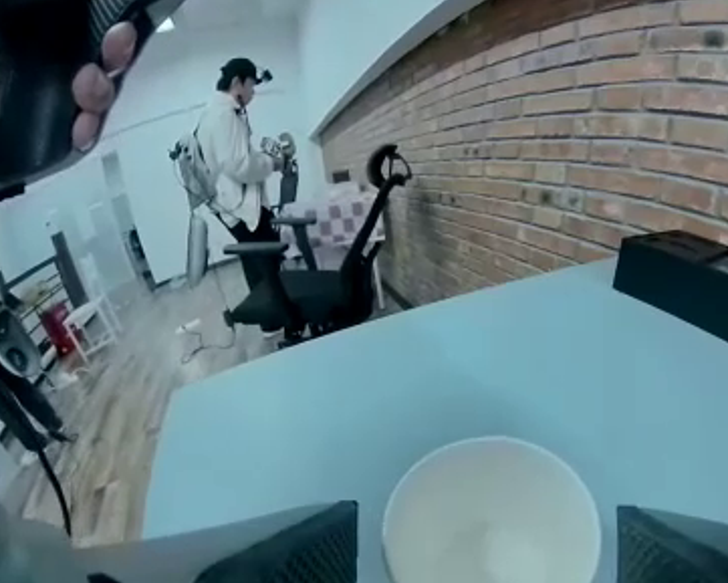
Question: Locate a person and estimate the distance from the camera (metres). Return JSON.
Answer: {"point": [243, 152], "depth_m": 1.6}

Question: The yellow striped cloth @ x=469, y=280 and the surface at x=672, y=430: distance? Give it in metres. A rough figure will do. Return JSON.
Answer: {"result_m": null}

